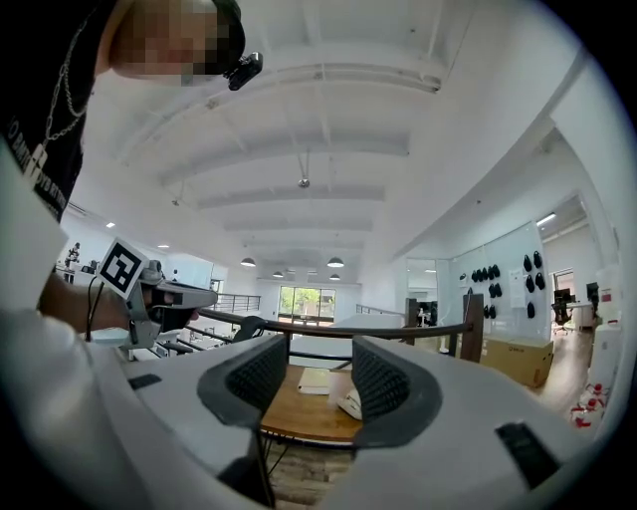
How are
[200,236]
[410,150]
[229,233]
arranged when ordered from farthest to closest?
[229,233], [200,236], [410,150]

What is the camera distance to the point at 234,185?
3.21 meters

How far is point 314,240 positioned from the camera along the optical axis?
5.61 metres

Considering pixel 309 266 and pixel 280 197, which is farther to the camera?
pixel 309 266

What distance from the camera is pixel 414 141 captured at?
1668 mm

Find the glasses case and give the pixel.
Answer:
[351, 402]

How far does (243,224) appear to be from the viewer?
16.158 feet

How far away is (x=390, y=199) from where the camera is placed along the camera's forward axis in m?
2.90

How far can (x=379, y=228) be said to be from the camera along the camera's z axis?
147.24 inches

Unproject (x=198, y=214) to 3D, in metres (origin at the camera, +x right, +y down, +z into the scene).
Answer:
(-4.184, -1.560, 4.306)

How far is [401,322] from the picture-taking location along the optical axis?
7.533 feet

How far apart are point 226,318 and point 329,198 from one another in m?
3.21

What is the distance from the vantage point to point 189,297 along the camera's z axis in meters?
0.19

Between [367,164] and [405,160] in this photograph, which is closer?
[405,160]

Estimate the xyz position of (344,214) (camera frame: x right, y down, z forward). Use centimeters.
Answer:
(74.4, -130.4, 424.4)

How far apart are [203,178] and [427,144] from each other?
441.3cm

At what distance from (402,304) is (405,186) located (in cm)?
249.8

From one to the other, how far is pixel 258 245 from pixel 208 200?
2.71m
